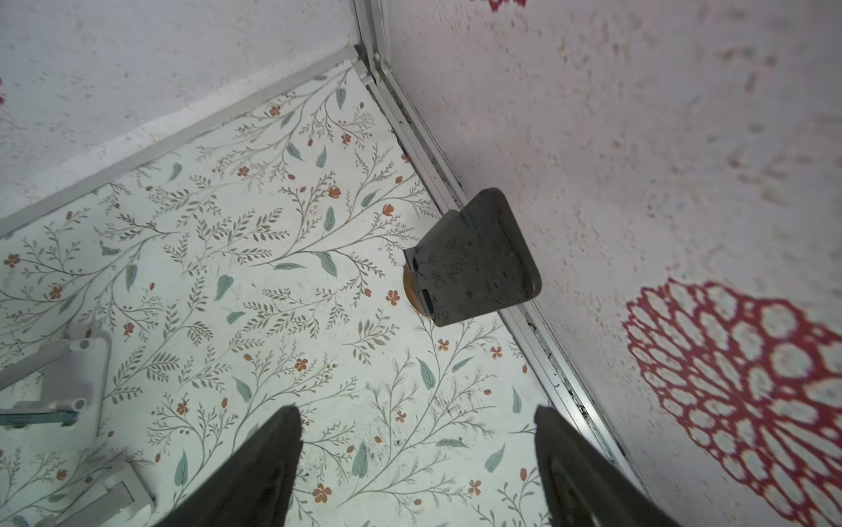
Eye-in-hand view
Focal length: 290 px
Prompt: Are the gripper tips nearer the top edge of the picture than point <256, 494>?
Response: yes

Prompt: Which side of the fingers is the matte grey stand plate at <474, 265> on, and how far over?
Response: right by 0.04m

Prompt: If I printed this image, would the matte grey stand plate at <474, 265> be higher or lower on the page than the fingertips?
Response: higher

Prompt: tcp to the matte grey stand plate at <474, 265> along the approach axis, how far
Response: about 0.13m

